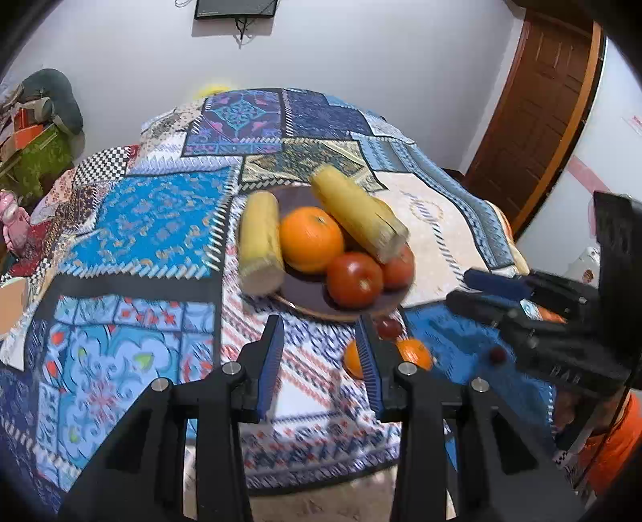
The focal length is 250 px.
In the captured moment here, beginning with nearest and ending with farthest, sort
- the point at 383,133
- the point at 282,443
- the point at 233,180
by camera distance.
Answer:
the point at 282,443 < the point at 233,180 < the point at 383,133

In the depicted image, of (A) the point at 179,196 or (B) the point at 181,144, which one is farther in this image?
(B) the point at 181,144

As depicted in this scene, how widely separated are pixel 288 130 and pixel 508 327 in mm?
514

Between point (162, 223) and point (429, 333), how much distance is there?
12.36 inches

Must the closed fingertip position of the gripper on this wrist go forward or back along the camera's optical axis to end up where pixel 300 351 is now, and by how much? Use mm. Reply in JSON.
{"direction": "forward", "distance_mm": 48}

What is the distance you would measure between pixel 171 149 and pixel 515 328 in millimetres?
548

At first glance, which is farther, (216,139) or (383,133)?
(383,133)

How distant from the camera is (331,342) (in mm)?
192

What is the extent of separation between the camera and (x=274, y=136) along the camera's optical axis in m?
0.460

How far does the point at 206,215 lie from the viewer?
26.0 centimetres

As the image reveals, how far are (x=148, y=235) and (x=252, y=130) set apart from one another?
13.24 inches

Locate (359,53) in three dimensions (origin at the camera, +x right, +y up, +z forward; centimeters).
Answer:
(21.9, 120.6, 105.9)

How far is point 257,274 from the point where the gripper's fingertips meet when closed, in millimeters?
63

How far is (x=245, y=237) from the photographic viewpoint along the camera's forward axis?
18.6 centimetres

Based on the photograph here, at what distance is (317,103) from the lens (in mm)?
573

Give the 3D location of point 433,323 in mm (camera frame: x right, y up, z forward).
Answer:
(114, -66, 229)

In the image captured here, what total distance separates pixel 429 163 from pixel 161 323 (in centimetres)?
58.5

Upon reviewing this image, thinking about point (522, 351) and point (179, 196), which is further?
point (179, 196)

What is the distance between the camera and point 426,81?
1278mm

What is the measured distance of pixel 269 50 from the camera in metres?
0.933

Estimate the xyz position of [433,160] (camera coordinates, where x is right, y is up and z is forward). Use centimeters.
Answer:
(98.6, 87.1, 189.7)

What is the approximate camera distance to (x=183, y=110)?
486 mm

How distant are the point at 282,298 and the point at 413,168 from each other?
1.424 feet

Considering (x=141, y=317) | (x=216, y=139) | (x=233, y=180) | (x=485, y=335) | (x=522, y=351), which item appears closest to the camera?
(x=522, y=351)

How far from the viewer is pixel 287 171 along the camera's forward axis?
392mm

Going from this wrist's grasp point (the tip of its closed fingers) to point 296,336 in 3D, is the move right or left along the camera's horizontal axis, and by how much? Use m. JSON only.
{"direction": "left", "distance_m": 0.020}

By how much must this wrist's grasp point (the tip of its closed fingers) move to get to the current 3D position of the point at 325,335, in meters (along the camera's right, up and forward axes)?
(0.003, -0.027, 0.065)
